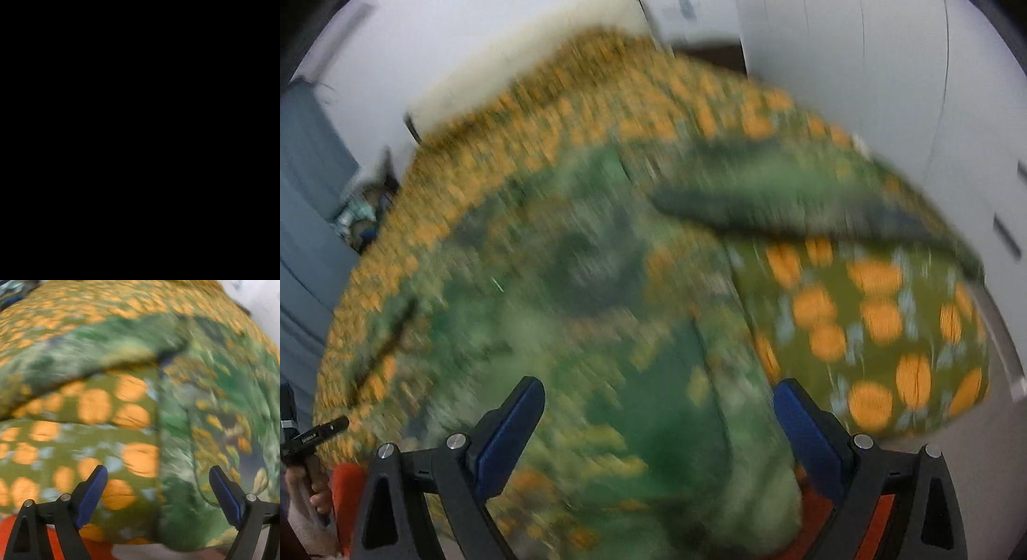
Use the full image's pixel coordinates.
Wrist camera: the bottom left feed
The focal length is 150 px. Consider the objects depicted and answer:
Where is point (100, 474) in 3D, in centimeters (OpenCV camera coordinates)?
(-3.1, 4.0, 10.1)

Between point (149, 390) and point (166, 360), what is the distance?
7.7cm

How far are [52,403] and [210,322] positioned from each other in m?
0.50

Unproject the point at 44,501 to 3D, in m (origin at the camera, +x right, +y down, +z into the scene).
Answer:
(-0.119, 0.094, 0.128)

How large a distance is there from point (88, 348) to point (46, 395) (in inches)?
4.21

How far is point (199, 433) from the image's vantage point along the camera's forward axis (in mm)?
181

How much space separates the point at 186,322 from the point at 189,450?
0.35 m

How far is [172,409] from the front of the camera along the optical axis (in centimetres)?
19.3

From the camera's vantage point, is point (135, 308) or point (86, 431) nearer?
point (86, 431)

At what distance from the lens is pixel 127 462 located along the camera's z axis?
0.17 meters

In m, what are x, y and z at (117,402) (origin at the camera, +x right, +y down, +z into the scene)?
(-0.032, -0.025, 0.205)

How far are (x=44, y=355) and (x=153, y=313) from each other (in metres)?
0.28

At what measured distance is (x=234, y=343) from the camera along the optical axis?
0.34m

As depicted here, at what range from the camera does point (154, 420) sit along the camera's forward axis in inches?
7.64

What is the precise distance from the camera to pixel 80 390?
0.711 feet

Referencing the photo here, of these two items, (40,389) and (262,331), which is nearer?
(40,389)

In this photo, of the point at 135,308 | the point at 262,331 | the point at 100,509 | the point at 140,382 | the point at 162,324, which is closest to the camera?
the point at 100,509

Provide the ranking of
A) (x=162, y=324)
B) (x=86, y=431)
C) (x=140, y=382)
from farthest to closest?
(x=162, y=324) > (x=140, y=382) > (x=86, y=431)

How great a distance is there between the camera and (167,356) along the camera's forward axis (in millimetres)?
248

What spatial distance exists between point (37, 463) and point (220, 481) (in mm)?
202

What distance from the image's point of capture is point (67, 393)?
0.696 feet

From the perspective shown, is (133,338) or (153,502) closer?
(153,502)

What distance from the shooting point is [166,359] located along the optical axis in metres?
0.24
